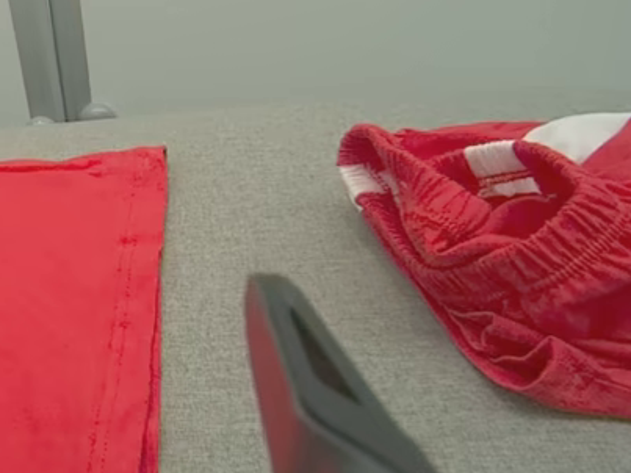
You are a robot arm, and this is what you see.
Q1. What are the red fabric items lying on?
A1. A grey, fabric-like surface

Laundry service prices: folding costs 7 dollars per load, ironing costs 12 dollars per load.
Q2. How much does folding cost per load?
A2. Folding costs 7 dollars per load.

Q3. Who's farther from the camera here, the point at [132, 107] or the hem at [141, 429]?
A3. The point at [132, 107] is more distant.

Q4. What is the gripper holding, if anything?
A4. Nothing

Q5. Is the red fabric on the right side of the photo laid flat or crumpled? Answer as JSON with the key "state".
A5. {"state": "crumpled"}

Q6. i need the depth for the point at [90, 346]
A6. 11 in from the camera.

